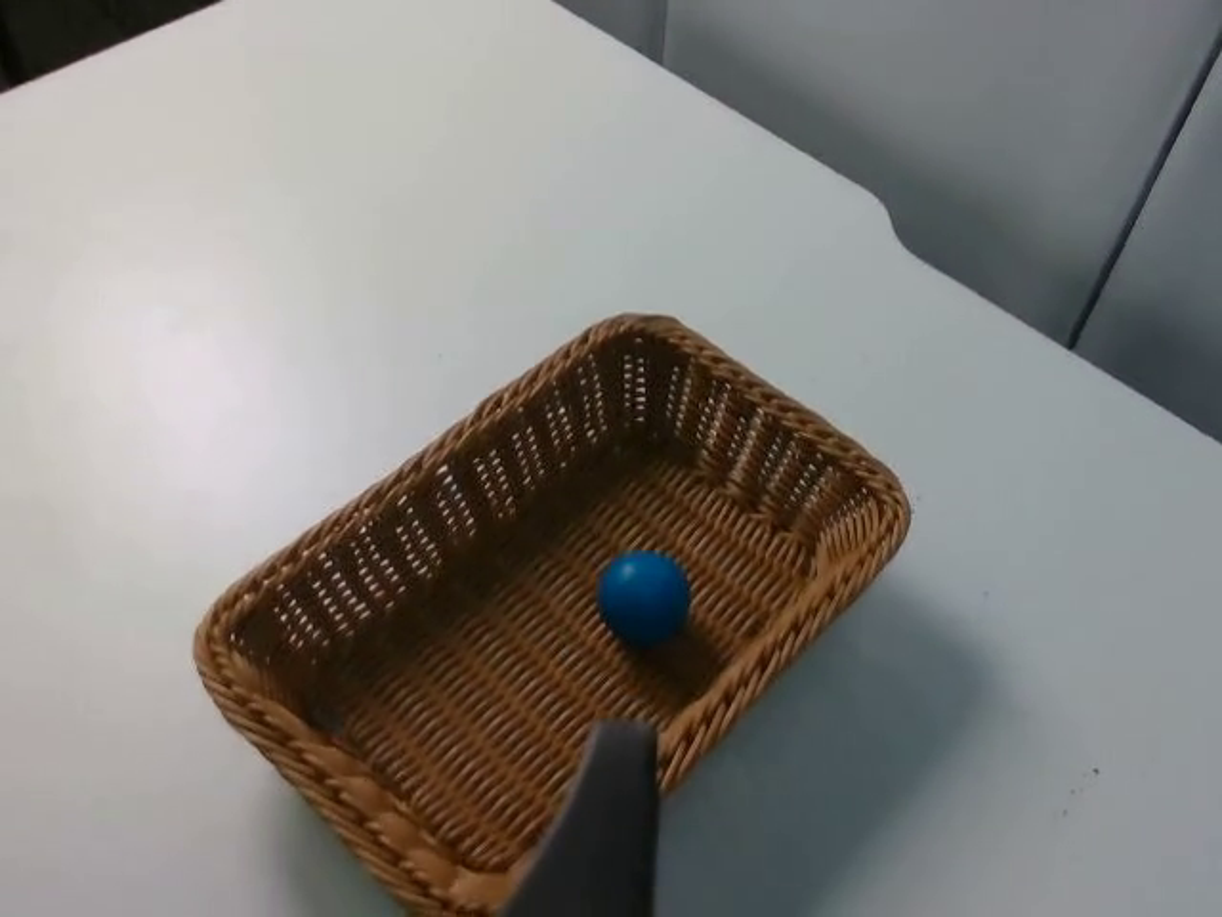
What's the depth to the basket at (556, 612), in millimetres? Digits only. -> 570
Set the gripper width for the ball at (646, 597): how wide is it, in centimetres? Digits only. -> 4.3
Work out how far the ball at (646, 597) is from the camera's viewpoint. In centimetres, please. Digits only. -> 53.2
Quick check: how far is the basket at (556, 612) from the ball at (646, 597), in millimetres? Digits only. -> 58
